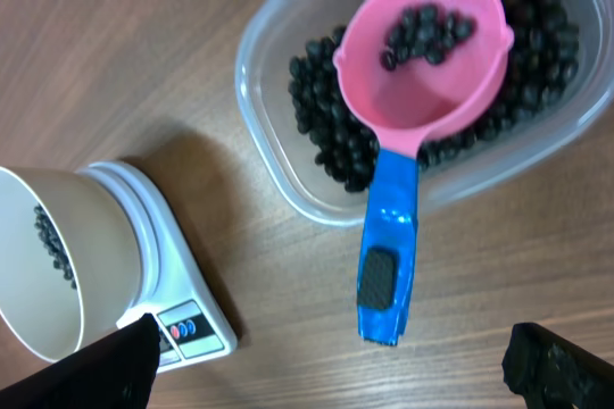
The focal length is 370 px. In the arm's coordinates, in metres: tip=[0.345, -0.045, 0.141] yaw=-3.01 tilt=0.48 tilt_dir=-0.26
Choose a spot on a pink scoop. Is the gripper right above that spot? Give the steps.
Pink scoop: pixel (416, 102)
Going straight down, the gripper lands at: (407, 252)
Error right in the picture ≈ -0.010 m, ignoring height (the point only appears right of the landing spot because of the viewpoint)
Error up in the picture ≈ 0.061 m
Picture right, in the arm's axes = (cos(yaw), sin(yaw)) = (cos(-3.01), sin(-3.01)) = (-0.991, -0.131)
Picture up, in the arm's axes = (-sin(yaw), cos(yaw)) = (0.131, -0.991)
Move = error right × picture right + error up × picture up = -0.010 × (-0.991, -0.131) + 0.061 × (0.131, -0.991) = (0.018, -0.059) m
Goal = tip + move = (0.345, -0.045) + (0.018, -0.059) = (0.363, -0.104) m
Length of the move = √(0.018² + (-0.059)²) = 0.062 m
Lined up (within 0.02 m)? 0.062 ≥ 0.02, so no
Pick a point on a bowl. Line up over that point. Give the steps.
Bowl: pixel (58, 317)
Going straight down, the gripper lands at: (407, 252)
Error right in the picture ≈ -0.337 m
Error up in the picture ≈ -0.136 m
Picture right, in the arm's axes = (cos(yaw), sin(yaw)) = (cos(-3.01), sin(-3.01)) = (-0.991, -0.131)
Picture up, in the arm's axes = (-sin(yaw), cos(yaw)) = (0.131, -0.991)
Move = error right × picture right + error up × picture up = -0.337 × (-0.991, -0.131) + (-0.136) × (0.131, -0.991) = (0.316, 0.179) m
Goal = tip + move = (0.345, -0.045) + (0.316, 0.179) = (0.661, 0.134) m
Length of the move = √(0.316² + 0.179²) = 0.363 m
Lined up already (within 0.02 m)? 0.363 ≥ 0.02, so no
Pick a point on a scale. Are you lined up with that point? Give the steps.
Scale: pixel (174, 297)
Going straight down, the gripper lands at: (407, 252)
Error right in the picture ≈ -0.234 m
Error up in the picture ≈ -0.112 m
Picture right, in the arm's axes = (cos(yaw), sin(yaw)) = (cos(-3.01), sin(-3.01)) = (-0.991, -0.131)
Picture up, in the arm's axes = (-sin(yaw), cos(yaw)) = (0.131, -0.991)
Move = error right × picture right + error up × picture up = -0.234 × (-0.991, -0.131) + (-0.112) × (0.131, -0.991) = (0.217, 0.142) m
Goal = tip + move = (0.345, -0.045) + (0.217, 0.142) = (0.562, 0.097) m
Length of the move = √(0.217² + 0.142²) = 0.259 m
Lined up (within 0.02 m)? 0.259 ≥ 0.02, so no
